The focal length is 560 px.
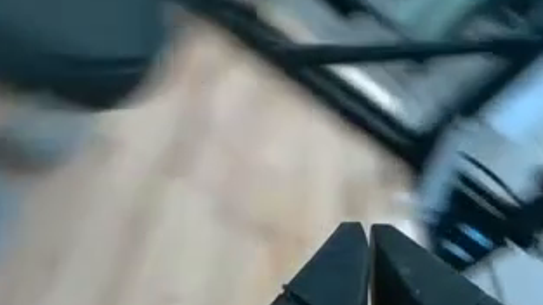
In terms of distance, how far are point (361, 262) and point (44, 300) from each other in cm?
27.0

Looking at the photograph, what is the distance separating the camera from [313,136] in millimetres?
632

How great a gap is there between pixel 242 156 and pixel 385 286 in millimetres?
432

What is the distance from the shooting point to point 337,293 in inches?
2.90

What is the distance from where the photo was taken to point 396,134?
0.751m

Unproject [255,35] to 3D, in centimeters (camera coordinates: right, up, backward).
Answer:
(-1.7, 14.1, -67.8)

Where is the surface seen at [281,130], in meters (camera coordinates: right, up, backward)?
(0.012, 0.023, -0.593)

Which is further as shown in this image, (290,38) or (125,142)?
(290,38)

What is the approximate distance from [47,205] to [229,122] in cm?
21.9

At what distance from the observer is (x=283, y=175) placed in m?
0.540

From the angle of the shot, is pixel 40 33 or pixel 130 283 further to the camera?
pixel 130 283

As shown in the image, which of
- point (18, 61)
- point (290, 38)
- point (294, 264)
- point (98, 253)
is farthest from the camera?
point (290, 38)

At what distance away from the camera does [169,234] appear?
0.398 metres

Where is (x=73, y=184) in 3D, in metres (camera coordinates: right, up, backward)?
(-0.127, -0.021, -0.375)

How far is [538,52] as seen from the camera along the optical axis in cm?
63.8

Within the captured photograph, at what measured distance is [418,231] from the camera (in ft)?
2.139

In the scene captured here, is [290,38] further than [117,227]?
Yes

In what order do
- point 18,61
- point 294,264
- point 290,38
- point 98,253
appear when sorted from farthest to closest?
point 290,38 → point 294,264 → point 98,253 → point 18,61

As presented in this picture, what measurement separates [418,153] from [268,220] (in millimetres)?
354

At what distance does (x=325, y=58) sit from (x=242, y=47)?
122mm

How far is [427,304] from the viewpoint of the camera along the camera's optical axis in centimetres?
7.0

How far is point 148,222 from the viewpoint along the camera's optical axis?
39.4 cm

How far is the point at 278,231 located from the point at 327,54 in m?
0.317
